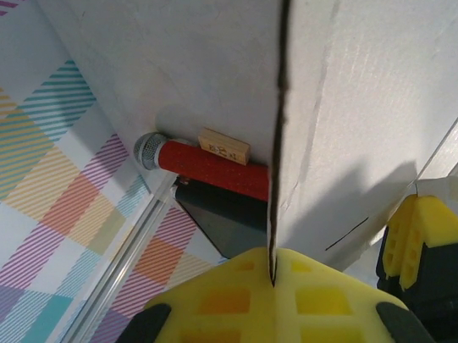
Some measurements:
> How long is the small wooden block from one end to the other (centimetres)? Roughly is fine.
6
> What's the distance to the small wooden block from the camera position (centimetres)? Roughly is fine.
38
